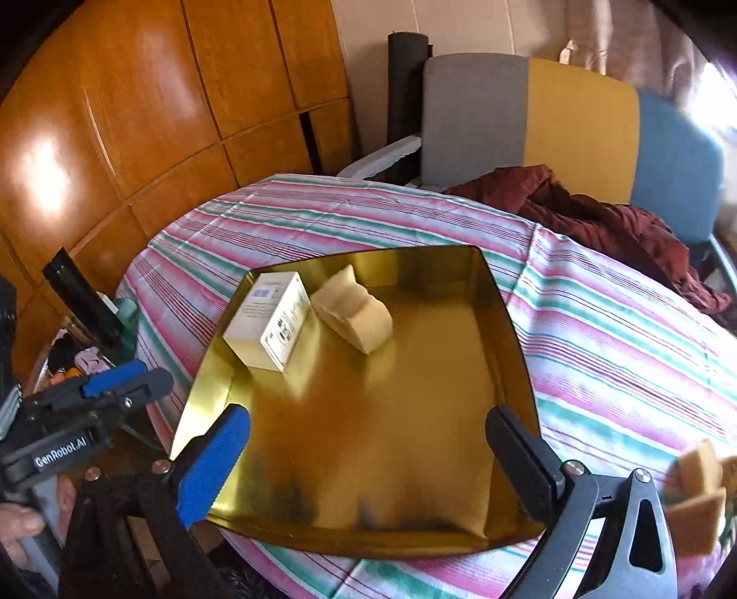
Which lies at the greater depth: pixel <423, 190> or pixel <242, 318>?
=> pixel <423, 190>
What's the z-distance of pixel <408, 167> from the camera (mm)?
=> 974
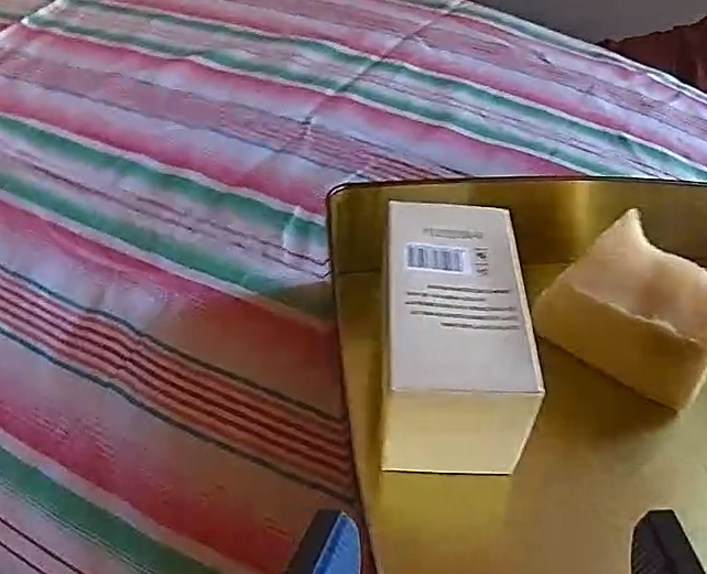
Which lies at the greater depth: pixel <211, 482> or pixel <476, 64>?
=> pixel <476, 64>
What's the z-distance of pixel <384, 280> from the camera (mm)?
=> 248
